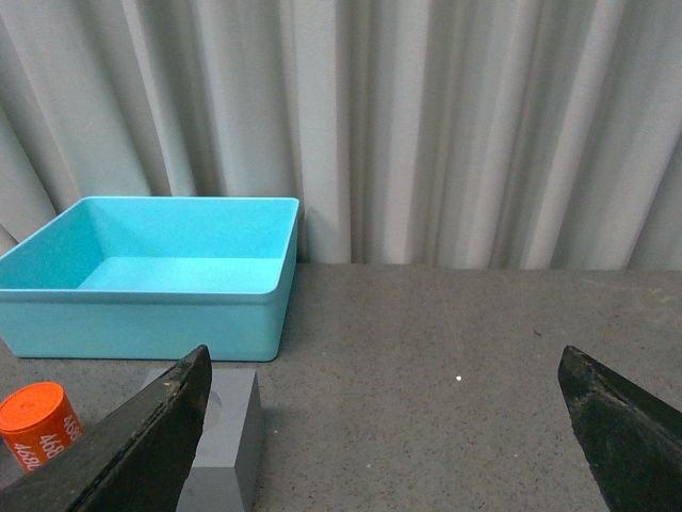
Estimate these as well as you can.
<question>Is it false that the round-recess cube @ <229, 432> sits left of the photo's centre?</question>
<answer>no</answer>
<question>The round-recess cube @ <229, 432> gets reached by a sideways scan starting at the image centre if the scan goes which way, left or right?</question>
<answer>left</answer>
